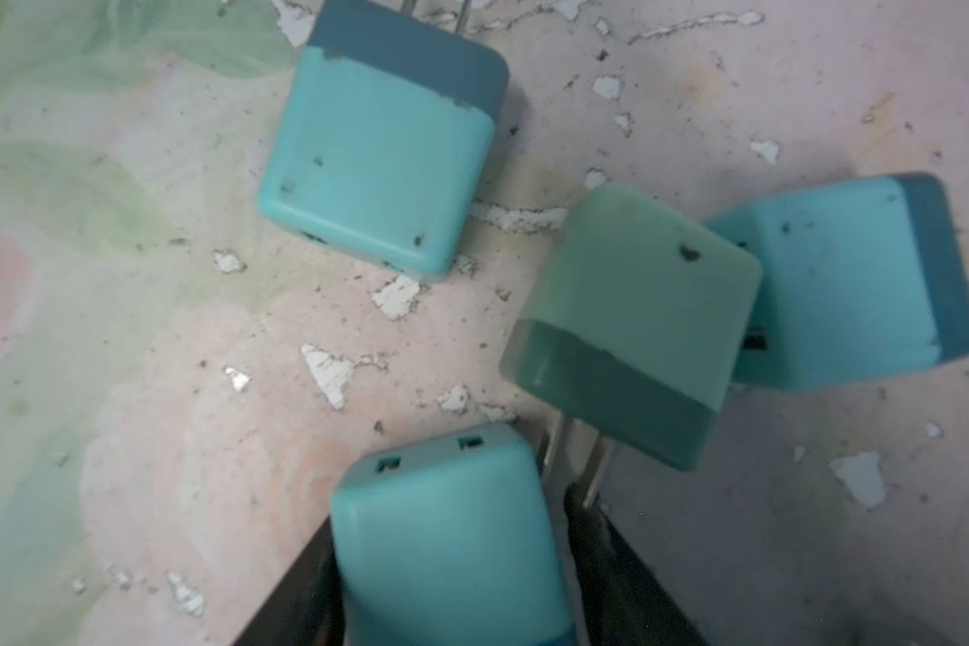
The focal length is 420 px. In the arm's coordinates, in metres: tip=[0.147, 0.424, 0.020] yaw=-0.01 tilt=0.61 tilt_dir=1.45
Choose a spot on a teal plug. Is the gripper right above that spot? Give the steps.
Teal plug: at (452, 566)
Spot straight below the gripper: (456, 525)
Gap right in the picture ≈ -0.002 m
Gap up in the picture ≈ 0.000 m
Picture right, in the arm's axes = (cos(yaw), sin(yaw)) = (cos(-0.01), sin(-0.01)) = (1.000, -0.010)
Picture up, in the arm's axes = (-sin(yaw), cos(yaw)) = (0.010, 1.000)
Move = gap right × picture right + gap up × picture up = -0.002 × (1.000, -0.010) + 0.000 × (0.010, 1.000) = (-0.002, 0.000) m
New position = tip + move = (0.147, 0.424) + (-0.002, 0.000) = (0.145, 0.424) m
Length of the move = √((-0.002)² + 0.000²) = 0.002 m
Lined up (within 0.02 m)? 0.002 < 0.02, so yes
